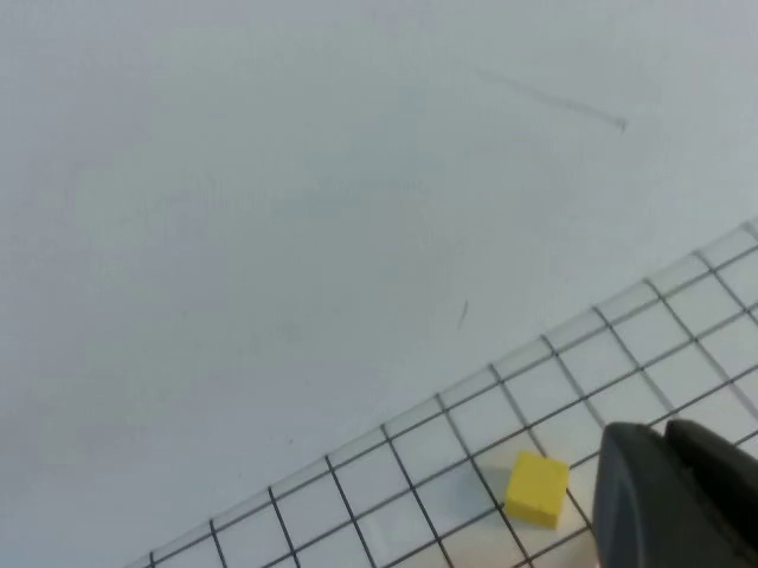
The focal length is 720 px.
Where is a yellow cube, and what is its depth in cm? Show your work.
Position in the image: (535, 490)
Edge pixels: (528, 522), (547, 456)
Span in pixels = sqrt((547 - 528)**2 + (522 - 456)**2) = 69 px
True span ~ 4.8 cm
Distance = focal length * true span / span in pixels = 720 * 4.8 / 69 = 50.1 cm
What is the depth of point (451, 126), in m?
0.363
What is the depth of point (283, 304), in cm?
39.6
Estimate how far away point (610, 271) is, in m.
0.561
